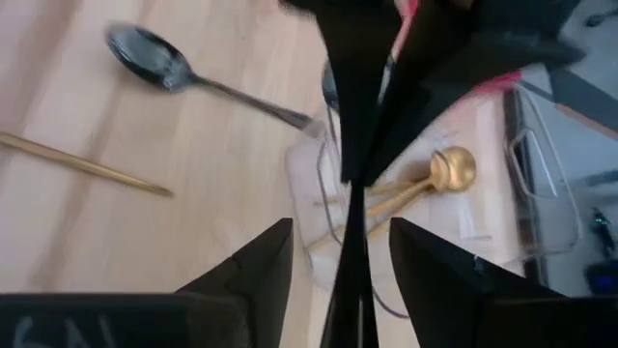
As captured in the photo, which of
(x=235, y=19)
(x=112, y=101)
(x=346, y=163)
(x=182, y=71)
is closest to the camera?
(x=346, y=163)

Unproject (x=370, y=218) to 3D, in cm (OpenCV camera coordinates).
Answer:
(6.0, 4.3, 30.8)

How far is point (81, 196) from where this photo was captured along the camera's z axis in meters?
0.213

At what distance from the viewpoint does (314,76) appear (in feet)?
1.059

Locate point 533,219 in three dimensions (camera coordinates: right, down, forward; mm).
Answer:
(296, 59, 409)

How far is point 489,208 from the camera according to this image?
1.263 feet

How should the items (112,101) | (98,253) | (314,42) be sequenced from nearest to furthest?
1. (98,253)
2. (112,101)
3. (314,42)

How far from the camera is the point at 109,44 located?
0.227m

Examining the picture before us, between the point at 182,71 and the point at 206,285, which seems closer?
the point at 206,285

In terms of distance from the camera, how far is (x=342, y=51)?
79 millimetres

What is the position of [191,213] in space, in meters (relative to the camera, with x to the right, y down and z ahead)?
(-0.092, 0.029, 0.241)

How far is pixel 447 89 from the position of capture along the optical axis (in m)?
0.086

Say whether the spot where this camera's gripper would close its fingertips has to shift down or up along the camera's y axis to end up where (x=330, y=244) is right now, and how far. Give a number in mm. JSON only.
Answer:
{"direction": "down", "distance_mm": 44}

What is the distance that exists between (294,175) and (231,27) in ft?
0.505

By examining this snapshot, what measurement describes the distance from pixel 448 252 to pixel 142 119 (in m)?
0.243

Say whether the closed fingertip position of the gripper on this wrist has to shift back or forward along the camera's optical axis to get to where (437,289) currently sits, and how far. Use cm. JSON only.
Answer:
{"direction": "back", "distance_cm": 3.6}

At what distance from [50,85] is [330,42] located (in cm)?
24.2

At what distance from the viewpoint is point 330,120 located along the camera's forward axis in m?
0.318

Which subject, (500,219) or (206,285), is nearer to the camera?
(206,285)

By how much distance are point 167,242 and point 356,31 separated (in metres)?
0.211

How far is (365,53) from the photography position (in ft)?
0.258

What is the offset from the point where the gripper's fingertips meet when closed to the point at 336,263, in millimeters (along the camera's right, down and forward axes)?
(13, 60, 172)

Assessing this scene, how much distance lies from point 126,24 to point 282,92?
0.141 meters

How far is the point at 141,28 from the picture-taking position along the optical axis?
24.1cm

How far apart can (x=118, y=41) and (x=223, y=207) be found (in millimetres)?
146

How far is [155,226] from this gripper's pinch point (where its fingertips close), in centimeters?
17.3

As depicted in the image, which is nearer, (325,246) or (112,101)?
(112,101)
